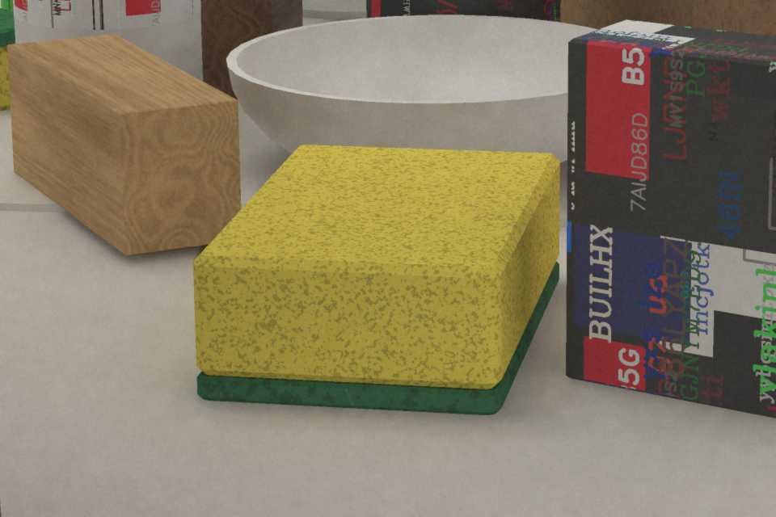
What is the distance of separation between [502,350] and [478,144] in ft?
0.524

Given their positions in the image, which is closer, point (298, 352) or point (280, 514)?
point (280, 514)

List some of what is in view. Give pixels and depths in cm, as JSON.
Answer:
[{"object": "bowl", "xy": [411, 74], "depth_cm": 87.4}, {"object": "sponge", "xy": [381, 280], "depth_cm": 61.0}]

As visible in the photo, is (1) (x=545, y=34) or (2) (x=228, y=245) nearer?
(2) (x=228, y=245)

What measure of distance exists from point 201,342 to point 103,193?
0.439 feet

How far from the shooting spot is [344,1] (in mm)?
1045

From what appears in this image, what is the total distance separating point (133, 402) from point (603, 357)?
0.111 m

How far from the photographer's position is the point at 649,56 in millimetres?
606

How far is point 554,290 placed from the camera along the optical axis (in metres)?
0.705

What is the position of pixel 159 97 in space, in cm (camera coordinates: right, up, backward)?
(-6.3, 4.5, -74.3)

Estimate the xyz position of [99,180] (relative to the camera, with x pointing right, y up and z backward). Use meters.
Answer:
(-0.081, 0.022, -0.749)

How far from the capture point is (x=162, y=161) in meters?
0.734

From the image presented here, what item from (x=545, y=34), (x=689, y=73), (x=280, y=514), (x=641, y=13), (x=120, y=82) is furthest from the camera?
(x=641, y=13)

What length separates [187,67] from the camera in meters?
0.856

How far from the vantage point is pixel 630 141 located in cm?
61.4

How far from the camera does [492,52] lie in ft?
2.866

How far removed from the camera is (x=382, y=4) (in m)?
0.894

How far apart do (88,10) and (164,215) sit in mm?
121
